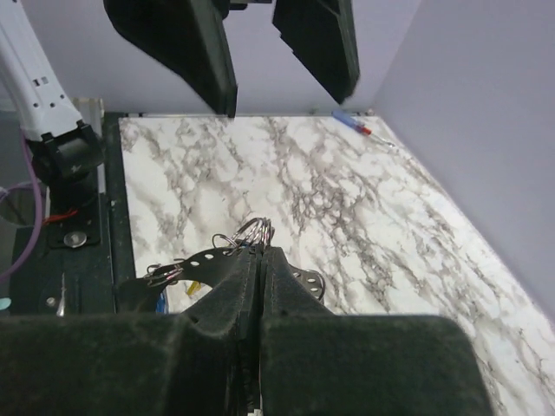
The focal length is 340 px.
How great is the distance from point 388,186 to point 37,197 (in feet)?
2.19

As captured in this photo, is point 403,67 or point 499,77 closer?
point 499,77

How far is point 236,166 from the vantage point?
2.329 feet

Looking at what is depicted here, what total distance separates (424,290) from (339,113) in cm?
53.5

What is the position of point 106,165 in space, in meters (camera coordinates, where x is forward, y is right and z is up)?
(0.633, -0.326, 0.084)

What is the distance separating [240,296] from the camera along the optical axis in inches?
3.46

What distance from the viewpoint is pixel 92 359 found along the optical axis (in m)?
0.03

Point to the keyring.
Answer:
(254, 230)

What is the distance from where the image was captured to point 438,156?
84.4 cm

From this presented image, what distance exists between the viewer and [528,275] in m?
0.68

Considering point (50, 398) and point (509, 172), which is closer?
point (50, 398)

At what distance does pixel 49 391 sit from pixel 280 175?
27.61 inches

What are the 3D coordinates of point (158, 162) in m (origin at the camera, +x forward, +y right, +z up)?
(0.666, -0.239, 0.094)

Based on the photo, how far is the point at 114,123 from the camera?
0.71 metres

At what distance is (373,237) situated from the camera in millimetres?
667

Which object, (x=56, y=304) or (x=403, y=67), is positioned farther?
(x=403, y=67)

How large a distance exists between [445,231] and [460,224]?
2.23 inches

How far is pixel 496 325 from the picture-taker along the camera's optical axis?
0.60m
